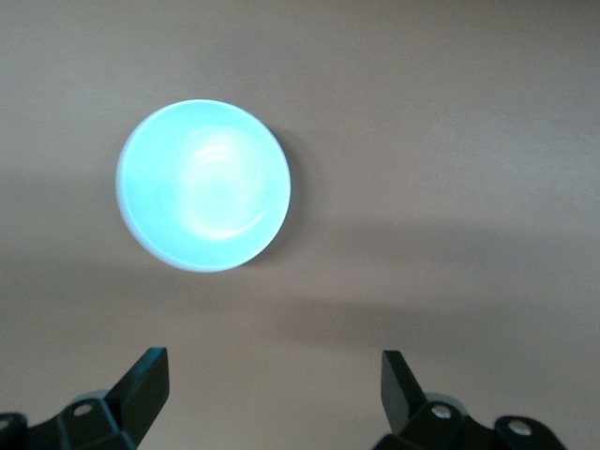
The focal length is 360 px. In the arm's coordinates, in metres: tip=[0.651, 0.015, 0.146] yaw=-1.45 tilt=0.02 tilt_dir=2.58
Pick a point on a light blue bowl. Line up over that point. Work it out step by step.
Light blue bowl: pixel (202, 172)
Where the gripper would land: (290, 274)
Error right in the image ≈ -0.070 m
Error up in the image ≈ 0.085 m
Image right, in the arm's axes = (cos(yaw), sin(yaw)) = (cos(-1.45), sin(-1.45)) = (0.121, -0.993)
Image up, in the arm's axes = (-sin(yaw), cos(yaw)) = (0.993, 0.121)
Move = error right * image right + error up * image up = -0.070 * (0.121, -0.993) + 0.085 * (0.993, 0.121) = (0.076, 0.080) m
Goal = tip + move = (0.651, 0.015) + (0.076, 0.080) = (0.727, 0.095) m
Length of the move = sqrt(0.076^2 + 0.080^2) = 0.110 m
Already lined up (within 0.02 m)? 0.110 >= 0.02, so no
